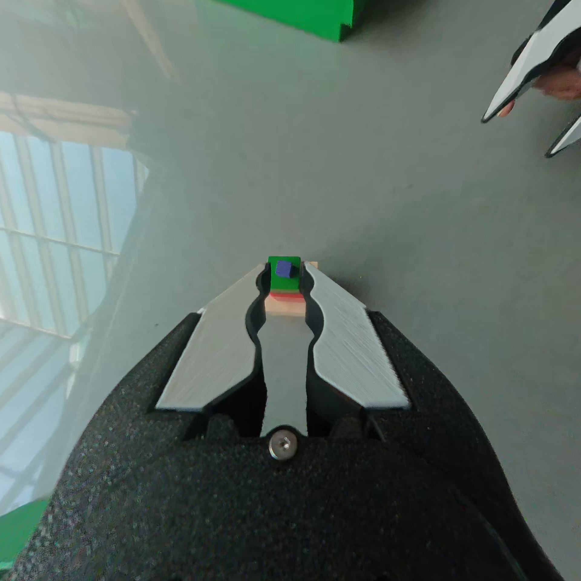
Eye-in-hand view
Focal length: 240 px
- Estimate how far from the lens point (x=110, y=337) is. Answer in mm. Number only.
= 298
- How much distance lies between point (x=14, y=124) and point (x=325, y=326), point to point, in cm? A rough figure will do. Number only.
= 58
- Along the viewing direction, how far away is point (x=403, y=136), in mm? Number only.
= 304
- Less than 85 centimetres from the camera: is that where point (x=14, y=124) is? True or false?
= True.
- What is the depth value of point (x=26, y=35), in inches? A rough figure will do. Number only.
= 16
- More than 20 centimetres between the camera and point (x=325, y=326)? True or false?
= False.
